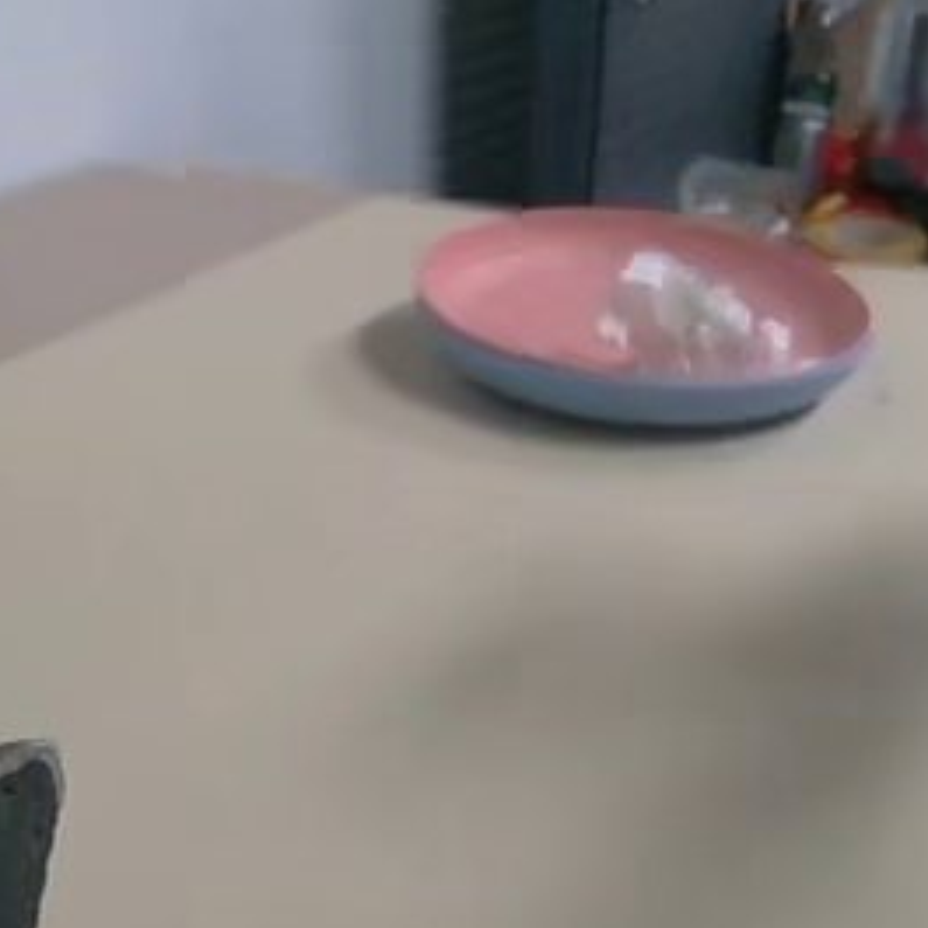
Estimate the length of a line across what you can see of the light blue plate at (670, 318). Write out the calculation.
Actual size ≈ 19.1 cm
Edges: (418, 318), (870, 318)
Size in pixels = 870 − 418 = 452 px
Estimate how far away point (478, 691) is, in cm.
37.0
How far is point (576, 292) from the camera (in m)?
0.64
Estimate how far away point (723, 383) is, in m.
0.52
